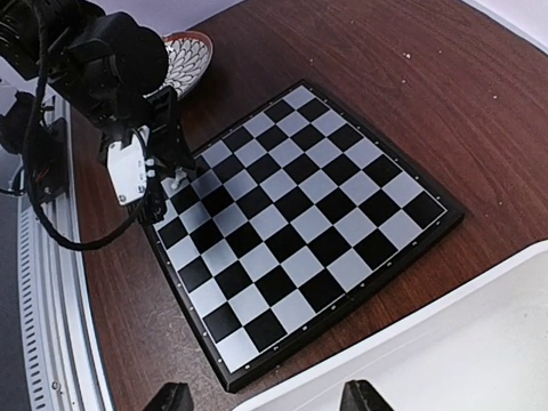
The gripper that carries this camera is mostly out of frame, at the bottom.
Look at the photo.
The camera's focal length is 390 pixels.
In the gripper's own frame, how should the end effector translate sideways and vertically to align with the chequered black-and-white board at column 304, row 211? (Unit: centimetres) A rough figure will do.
Shift 4cm to the right and 9cm down.
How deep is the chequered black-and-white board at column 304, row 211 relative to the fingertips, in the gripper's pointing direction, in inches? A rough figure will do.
About 12in along the axis.
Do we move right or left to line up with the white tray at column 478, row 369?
Right, as far as I can tell.
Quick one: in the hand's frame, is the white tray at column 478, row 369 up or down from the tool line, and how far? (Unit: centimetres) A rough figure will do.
Move the gripper 16cm down.
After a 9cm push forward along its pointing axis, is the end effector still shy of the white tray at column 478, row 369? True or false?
True
